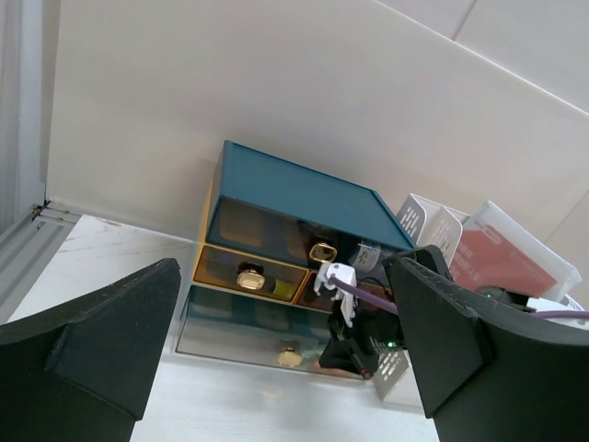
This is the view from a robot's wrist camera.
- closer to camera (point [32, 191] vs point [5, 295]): point [5, 295]
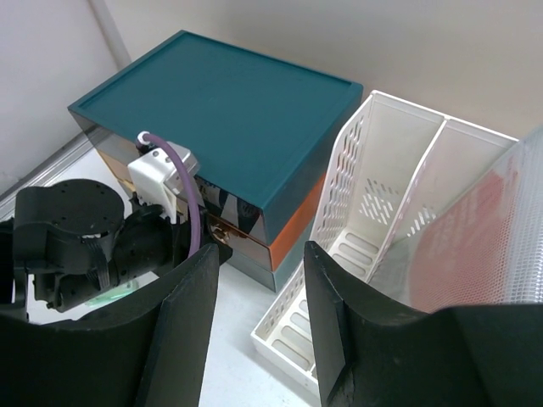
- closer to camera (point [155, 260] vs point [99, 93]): point [155, 260]
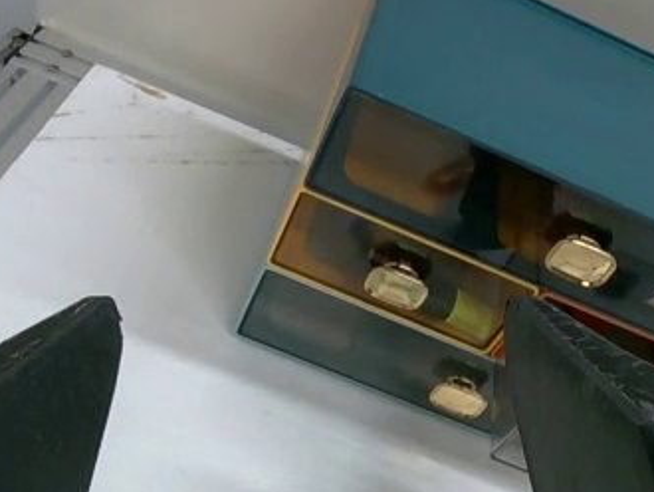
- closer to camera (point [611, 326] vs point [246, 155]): point [611, 326]
